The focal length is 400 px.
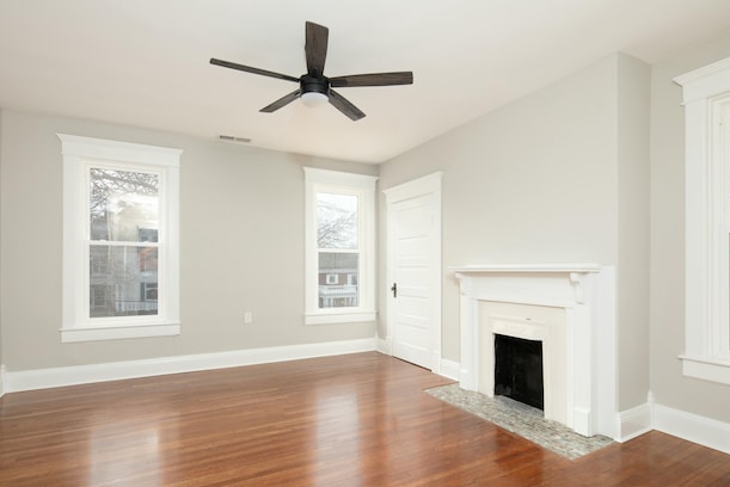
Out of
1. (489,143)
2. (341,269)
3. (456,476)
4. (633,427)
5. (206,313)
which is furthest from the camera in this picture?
(341,269)

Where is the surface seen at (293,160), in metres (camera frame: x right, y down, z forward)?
(-0.97, -1.12, 5.34)

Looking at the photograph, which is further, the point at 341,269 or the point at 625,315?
the point at 341,269

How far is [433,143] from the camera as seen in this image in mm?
4748

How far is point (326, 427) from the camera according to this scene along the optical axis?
118 inches

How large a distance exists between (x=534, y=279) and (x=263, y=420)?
8.19 feet

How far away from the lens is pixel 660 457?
100 inches

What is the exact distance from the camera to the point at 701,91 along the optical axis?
2.78 m

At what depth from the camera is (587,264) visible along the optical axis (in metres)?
2.92

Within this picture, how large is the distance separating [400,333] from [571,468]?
296cm

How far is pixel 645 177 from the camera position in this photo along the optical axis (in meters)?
3.02

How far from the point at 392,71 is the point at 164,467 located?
126 inches

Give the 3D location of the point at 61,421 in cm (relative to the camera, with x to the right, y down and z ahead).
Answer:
(-242, 142, 312)

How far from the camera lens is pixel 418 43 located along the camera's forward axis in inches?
109

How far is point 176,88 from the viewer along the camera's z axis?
3.44 m

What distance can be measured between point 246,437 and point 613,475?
239cm

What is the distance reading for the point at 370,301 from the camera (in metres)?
5.78

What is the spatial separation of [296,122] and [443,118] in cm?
155

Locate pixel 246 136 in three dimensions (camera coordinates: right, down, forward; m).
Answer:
(-1.40, -1.26, 4.66)

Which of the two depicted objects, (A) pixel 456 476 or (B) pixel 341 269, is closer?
(A) pixel 456 476

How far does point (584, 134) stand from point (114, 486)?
3929 millimetres

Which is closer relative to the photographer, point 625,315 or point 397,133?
point 625,315

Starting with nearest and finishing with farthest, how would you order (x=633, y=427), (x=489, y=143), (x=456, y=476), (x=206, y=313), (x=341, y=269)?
(x=456, y=476), (x=633, y=427), (x=489, y=143), (x=206, y=313), (x=341, y=269)
